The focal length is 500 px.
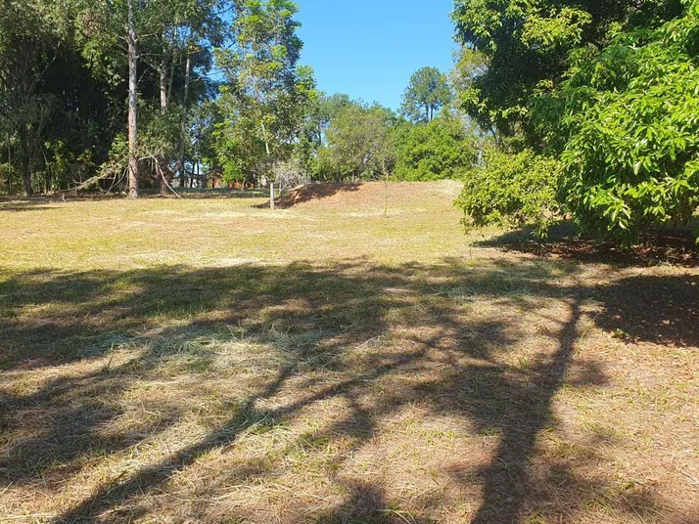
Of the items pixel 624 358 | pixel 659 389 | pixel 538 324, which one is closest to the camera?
pixel 659 389

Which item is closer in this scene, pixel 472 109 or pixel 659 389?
pixel 659 389

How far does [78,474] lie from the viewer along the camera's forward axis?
7.62 feet

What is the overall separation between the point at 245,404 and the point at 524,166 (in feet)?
21.4

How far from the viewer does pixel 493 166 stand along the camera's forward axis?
27.0 ft

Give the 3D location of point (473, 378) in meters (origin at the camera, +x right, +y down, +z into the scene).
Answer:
(0.84, 0.79, 3.34)

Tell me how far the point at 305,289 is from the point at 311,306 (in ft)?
2.34

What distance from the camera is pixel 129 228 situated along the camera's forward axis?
39.2 ft

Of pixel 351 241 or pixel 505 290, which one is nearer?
pixel 505 290

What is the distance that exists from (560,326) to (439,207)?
12.8 meters

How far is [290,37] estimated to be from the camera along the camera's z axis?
55.7ft

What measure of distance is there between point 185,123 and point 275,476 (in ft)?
74.0

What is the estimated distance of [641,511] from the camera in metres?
2.01

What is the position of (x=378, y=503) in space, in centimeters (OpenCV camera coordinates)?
(12, 101, 210)

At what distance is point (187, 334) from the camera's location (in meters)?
4.22

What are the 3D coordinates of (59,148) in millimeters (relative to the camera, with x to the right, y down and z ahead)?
(-14612, -5786, 25549)

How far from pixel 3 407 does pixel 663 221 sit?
426cm

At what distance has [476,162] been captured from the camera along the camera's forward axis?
1430 inches

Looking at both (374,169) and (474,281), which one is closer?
(474,281)

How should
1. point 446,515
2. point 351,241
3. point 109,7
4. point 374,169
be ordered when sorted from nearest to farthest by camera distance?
point 446,515, point 351,241, point 109,7, point 374,169

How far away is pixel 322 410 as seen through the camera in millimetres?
2911

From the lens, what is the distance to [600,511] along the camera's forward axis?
2.01 m

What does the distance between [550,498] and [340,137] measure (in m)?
37.8
